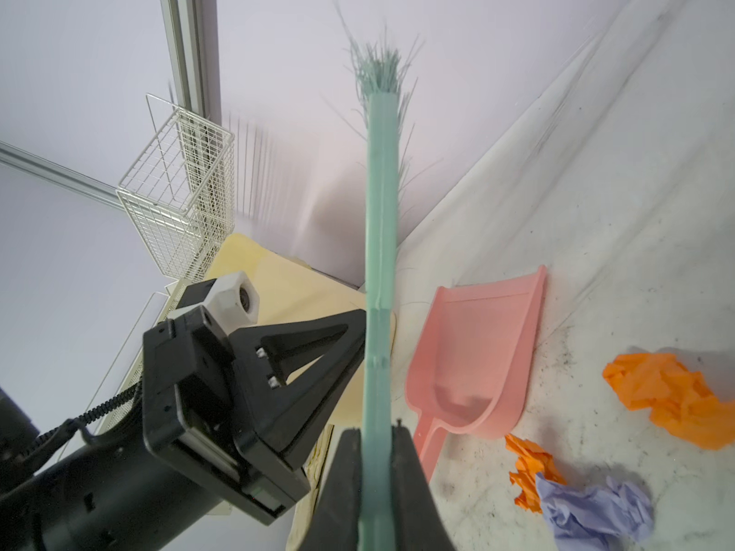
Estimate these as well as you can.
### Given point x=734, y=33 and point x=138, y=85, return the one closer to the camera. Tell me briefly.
Checking point x=734, y=33 against point x=138, y=85, the one with less depth is point x=734, y=33.

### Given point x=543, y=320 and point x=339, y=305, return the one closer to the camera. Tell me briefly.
Checking point x=543, y=320 against point x=339, y=305, the one with less depth is point x=543, y=320.

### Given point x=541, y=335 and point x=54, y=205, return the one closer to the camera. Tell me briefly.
Checking point x=541, y=335 against point x=54, y=205, the one with less depth is point x=541, y=335.

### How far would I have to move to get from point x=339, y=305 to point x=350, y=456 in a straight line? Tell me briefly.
The segment joining point x=339, y=305 and point x=350, y=456 has a length of 14.6 inches.

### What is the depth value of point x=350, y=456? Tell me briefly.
The distance from the camera to point x=350, y=456 is 3.2 inches.

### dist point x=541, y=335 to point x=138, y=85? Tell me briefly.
Measured in 3D, the distance from point x=541, y=335 to point x=138, y=85 is 24.0 inches.

